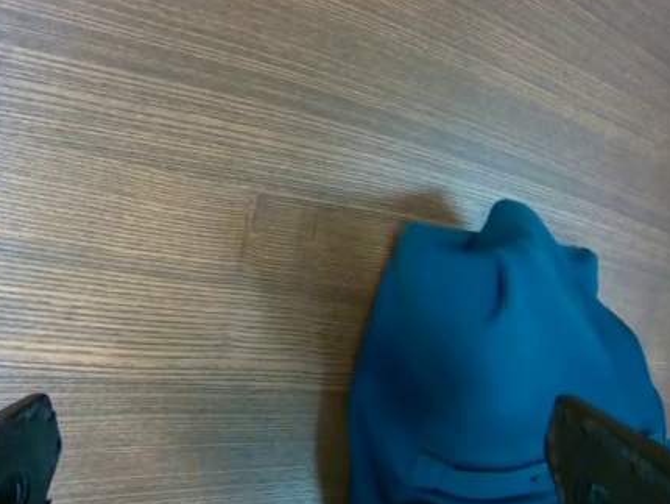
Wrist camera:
Operator: If the image were rotated a full 360 degrees, which side would the teal fabric at pixel (x=494, y=336) be on, right or left?
Robot: right
Operator: Pushing the teal fabric at pixel (x=494, y=336) rightward: does that bring it nearer the image centre?
Robot: no
